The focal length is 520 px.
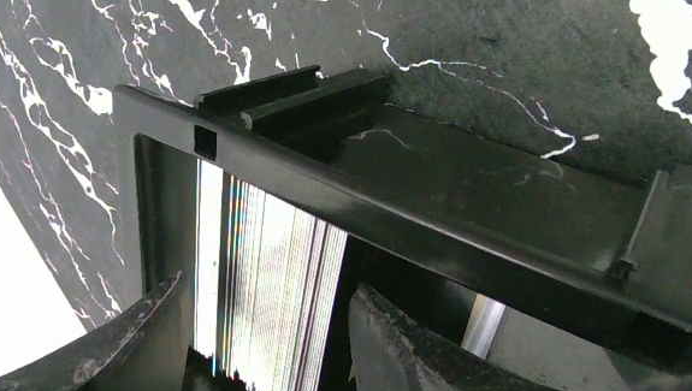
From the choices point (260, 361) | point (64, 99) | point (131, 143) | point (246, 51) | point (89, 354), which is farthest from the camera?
point (64, 99)

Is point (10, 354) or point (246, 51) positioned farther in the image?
point (10, 354)

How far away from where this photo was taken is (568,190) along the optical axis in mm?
132

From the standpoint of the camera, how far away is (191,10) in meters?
0.209

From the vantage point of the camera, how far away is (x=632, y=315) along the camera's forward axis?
85 mm

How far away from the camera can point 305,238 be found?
135mm

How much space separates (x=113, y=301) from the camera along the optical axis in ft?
1.071

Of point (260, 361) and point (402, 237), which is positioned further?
point (260, 361)

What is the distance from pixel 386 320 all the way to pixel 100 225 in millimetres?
251

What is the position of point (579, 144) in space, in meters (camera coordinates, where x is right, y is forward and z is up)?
(0.062, 0.150, 0.013)

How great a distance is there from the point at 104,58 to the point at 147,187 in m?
0.144

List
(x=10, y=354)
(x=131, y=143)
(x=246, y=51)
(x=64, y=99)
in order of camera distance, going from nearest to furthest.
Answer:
(x=131, y=143) → (x=246, y=51) → (x=64, y=99) → (x=10, y=354)

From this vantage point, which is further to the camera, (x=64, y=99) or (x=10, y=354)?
(x=10, y=354)

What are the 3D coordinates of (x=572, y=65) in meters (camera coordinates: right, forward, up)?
(0.058, 0.145, 0.033)

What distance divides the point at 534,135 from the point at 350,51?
0.064m

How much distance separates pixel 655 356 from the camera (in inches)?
3.36

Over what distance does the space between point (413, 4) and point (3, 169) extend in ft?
1.115

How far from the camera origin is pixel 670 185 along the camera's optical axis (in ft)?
0.441

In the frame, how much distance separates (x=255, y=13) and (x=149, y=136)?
8.2cm

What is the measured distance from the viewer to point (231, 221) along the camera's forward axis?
0.144 m

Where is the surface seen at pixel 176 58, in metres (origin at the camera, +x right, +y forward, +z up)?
(-0.074, 0.222, 0.060)

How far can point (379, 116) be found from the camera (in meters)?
0.159

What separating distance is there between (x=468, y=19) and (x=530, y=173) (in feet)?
0.158
